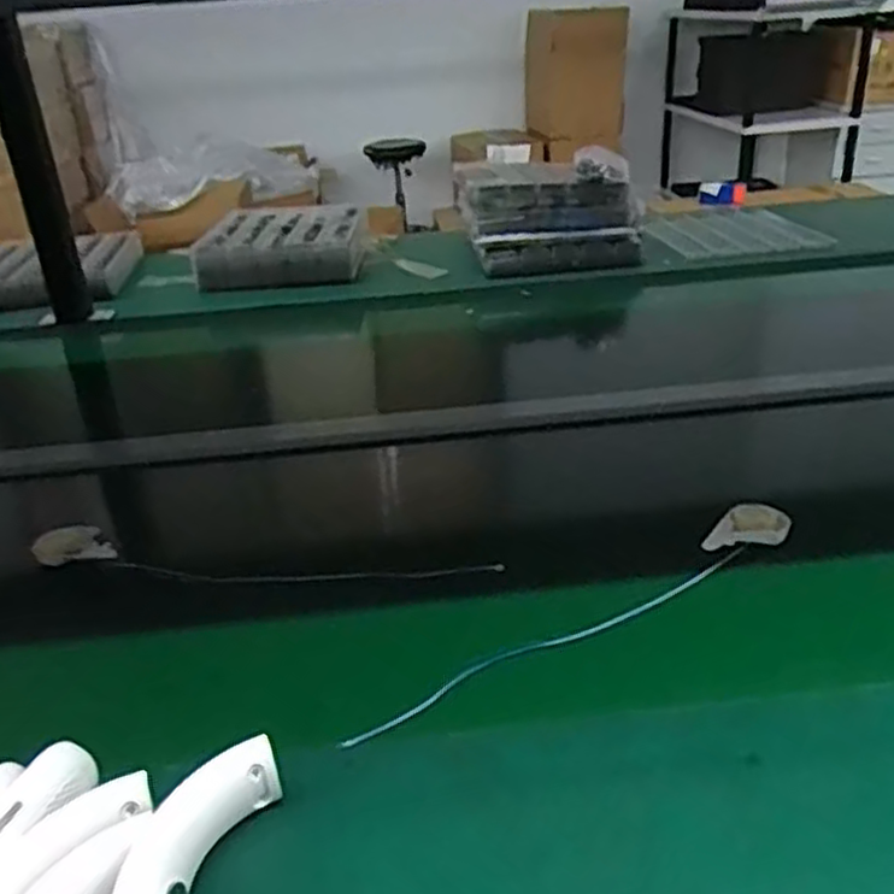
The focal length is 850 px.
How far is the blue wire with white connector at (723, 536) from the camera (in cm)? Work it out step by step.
Edge pixels: (341, 742), (786, 512)
Physical size ≈ 33.7 cm
Size in pixels = √((786 − 341)² + (742 − 512)²) = 501 px
Distance from the camera = focal length × physical size / size in pixels = 850 × 33.7 / 501 = 57.2 cm
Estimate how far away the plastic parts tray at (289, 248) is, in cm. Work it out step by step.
Edge pixels: (189, 252), (367, 241)
Physical size ≈ 30.3 cm
Size in pixels = √((367 − 189)² + (252 − 241)²) = 178 px
Distance from the camera = focal length × physical size / size in pixels = 850 × 30.3 / 178 = 144.7 cm
